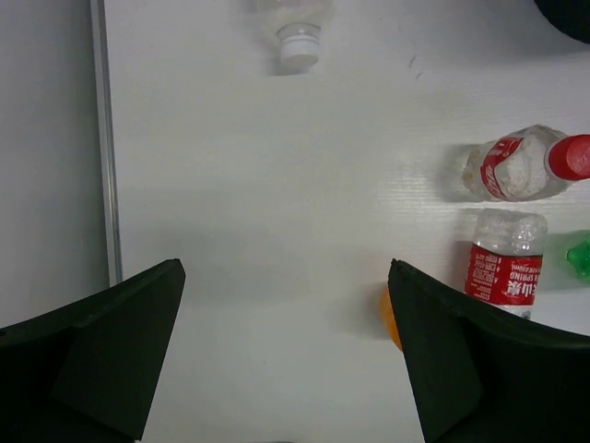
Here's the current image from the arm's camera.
depth of the spot located at (300,41)
Use m.
=> 0.357 m
How far does the spot at pixel (263,385) lie from the point of view of this shot, in m?
=> 0.431 m
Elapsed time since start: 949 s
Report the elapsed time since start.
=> The elapsed time since start is 949 s.
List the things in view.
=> Clear bottles, some with red labels, a rounded orange object, a green object, a dark object, two black gripper fingers
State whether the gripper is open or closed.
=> The gripper is open.
Roughly how far is the spot located at (300,41) from the spot at pixel (442,141) in the actual scene, in m?
=> 0.184 m
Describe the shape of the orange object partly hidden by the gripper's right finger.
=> Rounded
Who's closer to the camera, the spot at pixel (442,141) or the spot at pixel (160,355)?
=> the spot at pixel (160,355)
